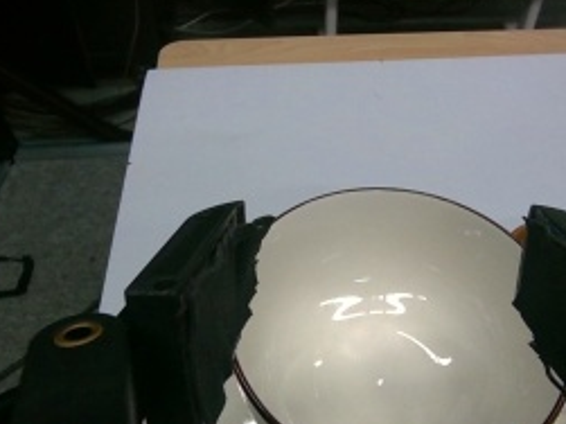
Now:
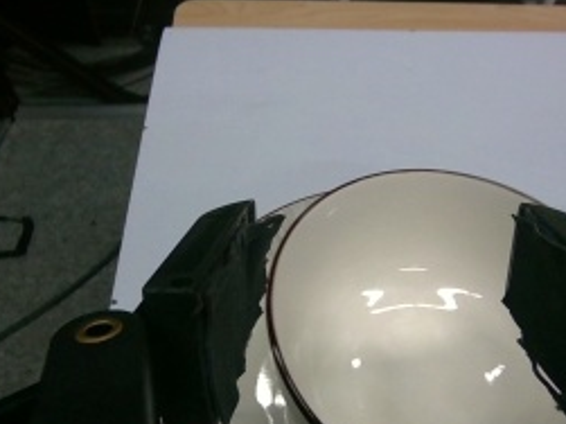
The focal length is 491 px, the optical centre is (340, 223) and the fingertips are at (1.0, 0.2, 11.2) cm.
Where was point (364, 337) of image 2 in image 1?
[331, 345]
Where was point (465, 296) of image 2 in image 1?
[424, 303]
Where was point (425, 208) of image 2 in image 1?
[383, 224]
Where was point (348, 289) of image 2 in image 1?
[315, 298]
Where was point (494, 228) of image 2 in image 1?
[450, 243]
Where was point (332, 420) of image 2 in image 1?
out of view
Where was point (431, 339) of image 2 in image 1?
[395, 346]
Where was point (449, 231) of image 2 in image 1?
[408, 244]
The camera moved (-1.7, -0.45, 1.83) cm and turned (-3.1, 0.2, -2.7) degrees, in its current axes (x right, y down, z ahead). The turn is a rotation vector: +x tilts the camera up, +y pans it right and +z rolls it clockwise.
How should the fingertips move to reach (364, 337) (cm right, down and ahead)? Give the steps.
Match in image 1: (331, 345)
Lens distortion: small
With the camera's turn undone = (331, 345) rotated by (3.1, -0.2, 2.7) degrees = (324, 317)
Shift in x = 324 - 364 = -40 px
Pixels from centre = 324 - 340 = -16 px
Depth = (focal length * move right - pixels from centre * move ahead) / shift = (491 * (-1.7) - (-16) * 1.83) / (-40) = (-834.7 - (-29.28)) / (-40) = -805.42 / (-40) = 20.1 cm
Right of the camera = (x - centre x) * depth / focal length = (364 - 340) * 20.1 / 491 = 1.0 cm
Down from the camera = (y - centre y) * depth / focal length = (337 - 223) * 20.1 / 491 = 4.7 cm
From the fingertips = (right, down, depth) - fingertips = (1.0, 4.7, 20.1) - (1.0, 0.2, 11.2) = (0.0, 4.5, 8.9) cm
Between the fingers? no
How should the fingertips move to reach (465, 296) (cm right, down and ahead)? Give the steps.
Match in image 1: (424, 303)
Lens distortion: small
With the camera's turn undone = (424, 303) rotated by (3.1, -0.2, 2.7) degrees = (418, 280)
Shift in x = 418 - 465 = -47 px
Pixels from centre = 418 - 340 = 78 px
Depth = (focal length * move right - pixels from centre * move ahead) / shift = (491 * (-1.7) - 78 * 1.83) / (-47) = (-834.7 - 142.74) / (-47) = -977.44 / (-47) = 20.8 cm
Right of the camera = (x - centre x) * depth / focal length = (465 - 340) * 20.8 / 491 = 5.3 cm
Down from the camera = (y - centre y) * depth / focal length = (296 - 223) * 20.8 / 491 = 3.1 cm
From the fingertips = (right, down, depth) - fingertips = (5.3, 3.1, 20.8) - (1.0, 0.2, 11.2) = (4.3, 2.9, 9.6) cm
Between the fingers? no
